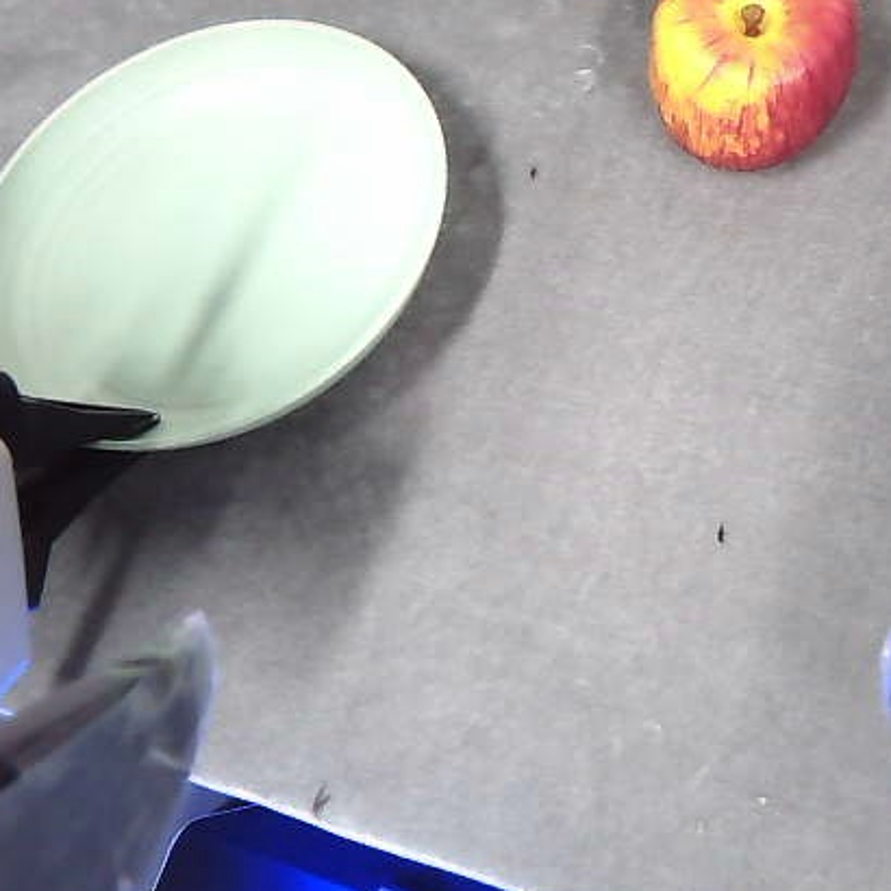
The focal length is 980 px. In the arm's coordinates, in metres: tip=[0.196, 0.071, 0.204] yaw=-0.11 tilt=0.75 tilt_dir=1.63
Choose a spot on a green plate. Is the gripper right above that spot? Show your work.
Green plate: at (201, 220)
Going straight down, the gripper lands at: (643, 760)
Error right in the image: about -0.180 m
Error up in the image: about 0.219 m
Image right, in the arm's axes = (cos(yaw), sin(yaw)) = (cos(-0.11), sin(-0.11)) = (0.994, -0.110)
Image up, in the arm's axes = (-sin(yaw), cos(yaw)) = (0.110, 0.994)
Move = error right * image right + error up * image up = -0.180 * (0.994, -0.110) + 0.219 * (0.110, 0.994) = (-0.155, 0.237) m
Goal = tip + move = (0.196, 0.071) + (-0.155, 0.237) = (0.041, 0.308) m
Length of the move = sqrt((-0.155)^2 + 0.237^2) = 0.283 m
Lined up (within 0.02 m)? 0.283 >= 0.02, so no
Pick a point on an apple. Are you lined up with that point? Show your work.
Apple: at (750, 53)
Going straight down, the gripper lands at: (643, 760)
Error right in the image: about 0.044 m
Error up in the image: about 0.214 m
Image right, in the arm's axes = (cos(yaw), sin(yaw)) = (cos(-0.11), sin(-0.11)) = (0.994, -0.110)
Image up, in the arm's axes = (-sin(yaw), cos(yaw)) = (0.110, 0.994)
Move = error right * image right + error up * image up = 0.044 * (0.994, -0.110) + 0.214 * (0.110, 0.994) = (0.067, 0.208) m
Goal = tip + move = (0.196, 0.071) + (0.067, 0.208) = (0.263, 0.279) m
Length of the move = sqrt(0.067^2 + 0.208^2) = 0.219 m
Lined up (within 0.02 m)? 0.219 >= 0.02, so no
